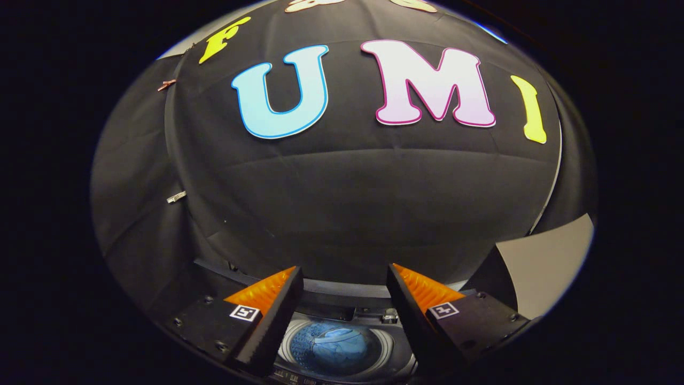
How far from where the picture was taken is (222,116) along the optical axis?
41.5 centimetres

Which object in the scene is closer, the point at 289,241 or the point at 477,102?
the point at 477,102

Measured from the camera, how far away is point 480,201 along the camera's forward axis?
438 mm

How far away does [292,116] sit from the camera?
405 mm

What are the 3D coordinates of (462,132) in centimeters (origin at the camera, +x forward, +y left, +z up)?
(35.4, -30.3, 20.2)

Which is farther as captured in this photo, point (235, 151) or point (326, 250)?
point (326, 250)

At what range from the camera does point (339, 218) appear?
1.816ft

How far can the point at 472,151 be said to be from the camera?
14.65 inches

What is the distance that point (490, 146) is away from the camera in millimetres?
349

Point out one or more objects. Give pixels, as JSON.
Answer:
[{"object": "clothes", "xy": [334, 345]}, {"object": "top-loading washing machine", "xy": [342, 315]}, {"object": "pale flat panel", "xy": [551, 256]}]

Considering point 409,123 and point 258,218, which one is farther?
point 258,218

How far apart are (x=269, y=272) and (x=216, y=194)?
565 millimetres

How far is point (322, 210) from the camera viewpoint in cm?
54.8

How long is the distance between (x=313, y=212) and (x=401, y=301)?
0.480 m

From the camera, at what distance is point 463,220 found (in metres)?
0.483

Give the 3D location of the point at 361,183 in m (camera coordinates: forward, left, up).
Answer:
(0.479, -0.040, 0.051)

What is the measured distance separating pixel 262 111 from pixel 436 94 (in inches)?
18.73

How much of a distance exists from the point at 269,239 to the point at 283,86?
0.652 meters
